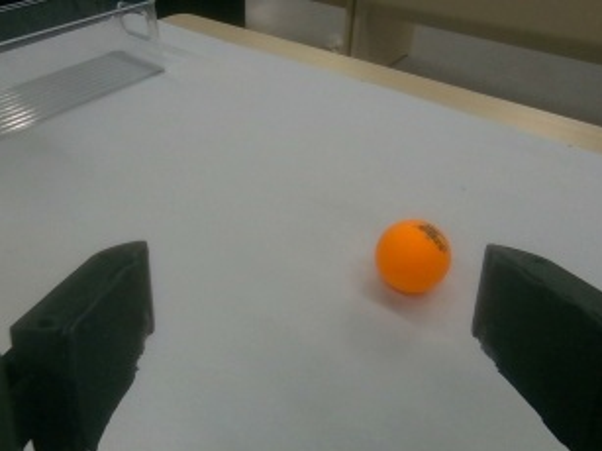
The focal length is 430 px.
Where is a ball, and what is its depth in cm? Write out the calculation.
Pixel: (414, 257)
Edge pixels: (375, 257), (450, 257)
Apparent span = 450 - 375 = 75 px
Actual span: about 3.8 cm
Depth = focal length * actual span / apparent span = 430 * 3.8 / 75 = 21.8 cm
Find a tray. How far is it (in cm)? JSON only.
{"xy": [26, 89], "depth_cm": 37.6}
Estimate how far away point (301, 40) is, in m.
2.424
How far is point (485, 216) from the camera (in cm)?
29.3
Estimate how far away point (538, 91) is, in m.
1.906
